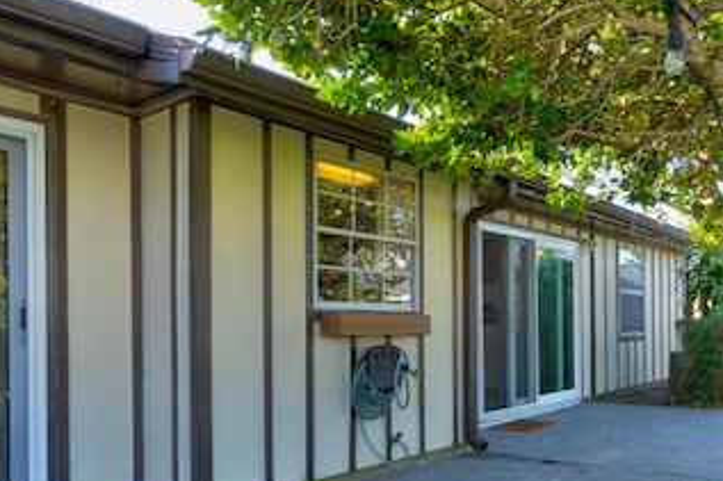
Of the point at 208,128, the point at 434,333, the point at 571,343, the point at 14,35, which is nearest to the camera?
the point at 14,35

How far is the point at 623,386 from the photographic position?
9237 millimetres

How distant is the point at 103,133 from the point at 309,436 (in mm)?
2164

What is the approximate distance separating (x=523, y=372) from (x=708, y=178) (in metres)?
3.22

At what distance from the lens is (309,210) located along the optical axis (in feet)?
15.2

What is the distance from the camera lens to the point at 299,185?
461 centimetres

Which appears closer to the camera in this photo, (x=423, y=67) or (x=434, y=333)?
(x=423, y=67)

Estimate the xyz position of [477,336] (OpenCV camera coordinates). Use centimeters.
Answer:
(103, 84, 579)

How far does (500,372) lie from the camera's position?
6922 millimetres

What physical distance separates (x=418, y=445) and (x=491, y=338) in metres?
1.98

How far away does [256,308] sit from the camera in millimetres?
4278

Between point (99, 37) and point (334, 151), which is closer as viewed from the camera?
point (99, 37)

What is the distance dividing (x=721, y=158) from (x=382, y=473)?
132 inches

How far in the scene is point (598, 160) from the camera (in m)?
4.80

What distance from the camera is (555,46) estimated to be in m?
3.61

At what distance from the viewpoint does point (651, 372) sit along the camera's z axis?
10.1m

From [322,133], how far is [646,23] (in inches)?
96.2

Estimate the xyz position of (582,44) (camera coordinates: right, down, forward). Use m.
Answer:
(1.31, -1.15, 3.91)

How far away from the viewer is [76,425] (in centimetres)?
402

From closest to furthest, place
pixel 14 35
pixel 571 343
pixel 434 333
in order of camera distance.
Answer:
pixel 14 35, pixel 434 333, pixel 571 343

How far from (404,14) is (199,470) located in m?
2.68

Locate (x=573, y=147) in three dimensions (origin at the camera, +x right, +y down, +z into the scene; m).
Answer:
(1.36, -0.60, 4.20)

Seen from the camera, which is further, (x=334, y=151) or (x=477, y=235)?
(x=477, y=235)
